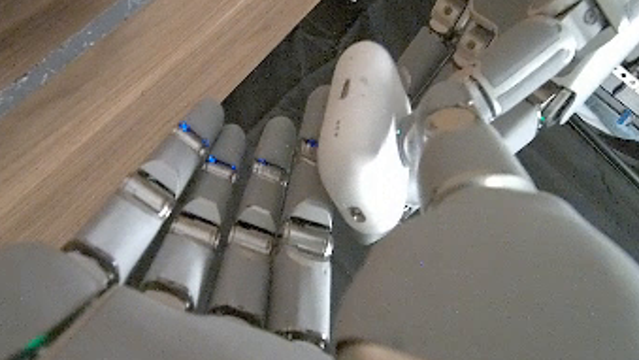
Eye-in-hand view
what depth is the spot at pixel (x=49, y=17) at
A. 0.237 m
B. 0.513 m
A
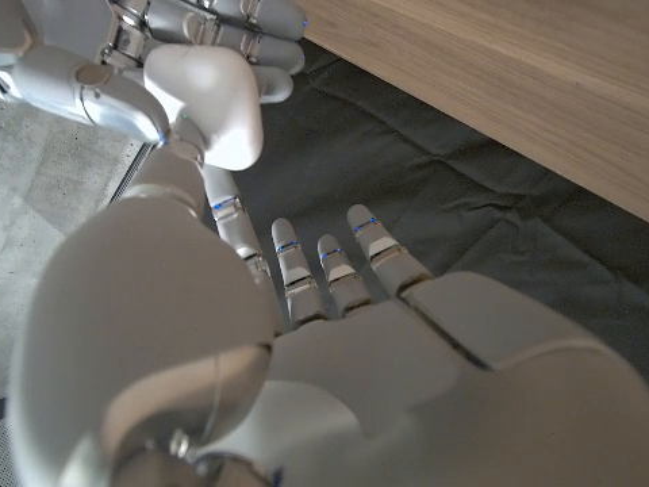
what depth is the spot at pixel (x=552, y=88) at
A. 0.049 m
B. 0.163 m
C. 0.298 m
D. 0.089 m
C
